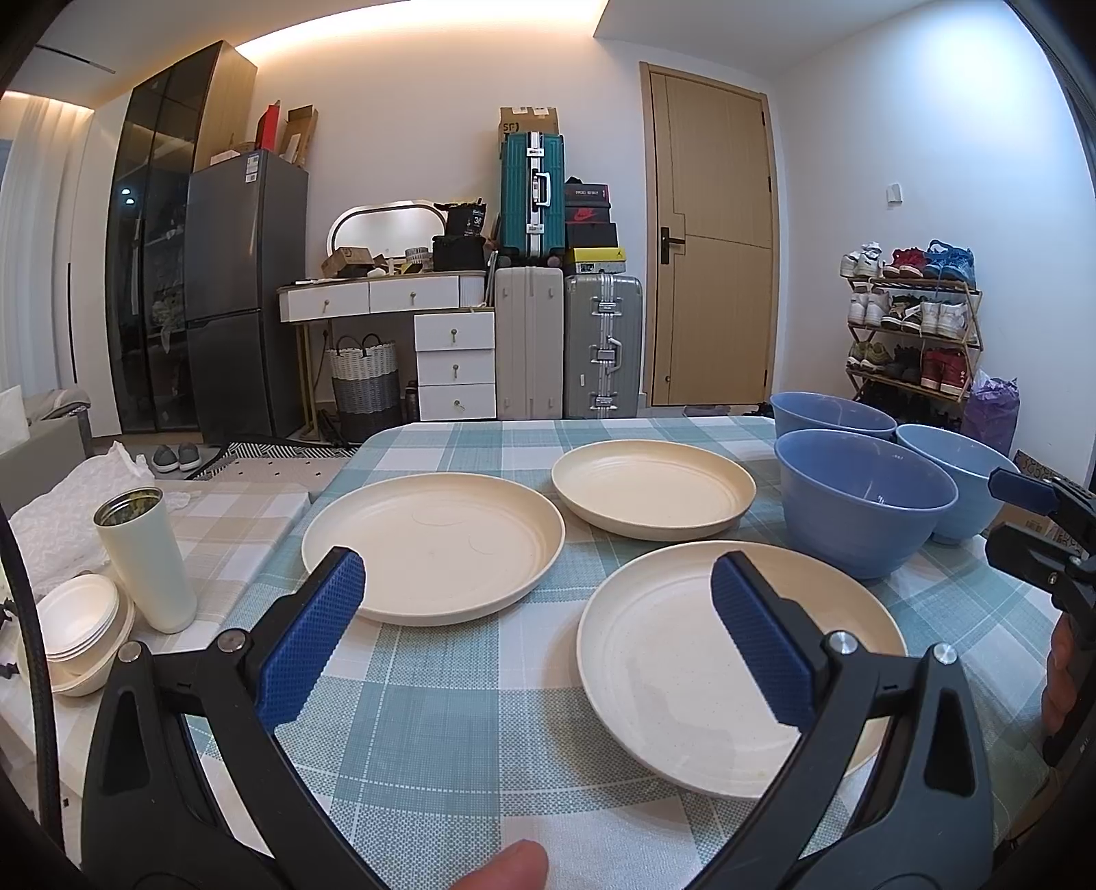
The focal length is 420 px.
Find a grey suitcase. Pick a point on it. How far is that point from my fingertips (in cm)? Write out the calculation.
Where the fingertips would meet: at (536, 538), depth ≈ 13.1 cm
Grey suitcase: at (603, 307), depth ≈ 221.7 cm
Ahead = object depth - fingertip depth = 221.7 - 13.1 = 208.6 cm
Right of the fingertips ≈ 36.0 cm
Down from the fingertips ≈ -70.2 cm
Total distance = √(ahead² + right² + down²) = √(208.6² + 36.0² + (-70.2)²) = 223.0 cm
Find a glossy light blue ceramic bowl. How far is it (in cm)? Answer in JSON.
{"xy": [796, 418], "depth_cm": 46.0}
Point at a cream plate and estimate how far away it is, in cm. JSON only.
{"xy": [668, 681], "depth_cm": 21.5}
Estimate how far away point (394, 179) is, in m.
2.309
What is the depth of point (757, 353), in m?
3.105
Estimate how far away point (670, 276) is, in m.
2.831
